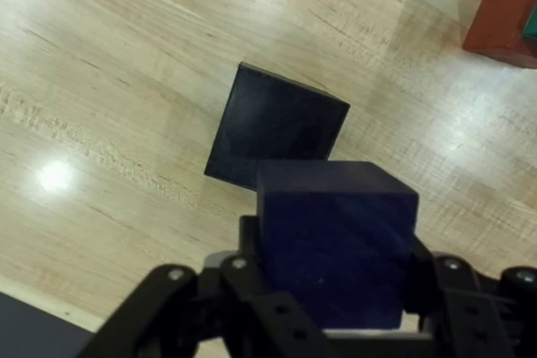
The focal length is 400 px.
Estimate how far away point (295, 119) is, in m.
0.23
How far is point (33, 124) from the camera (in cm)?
30.2
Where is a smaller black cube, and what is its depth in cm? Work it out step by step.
Pixel: (282, 119)
Endpoints: (222, 118), (329, 153)
Size in pixels = sqrt((329 - 222)^2 + (153 - 118)^2) = 113 px
Actual size: about 6.5 cm
Depth = focal length * actual size / size in pixels = 400 * 6.5 / 113 = 23.0 cm
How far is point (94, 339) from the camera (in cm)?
9.0
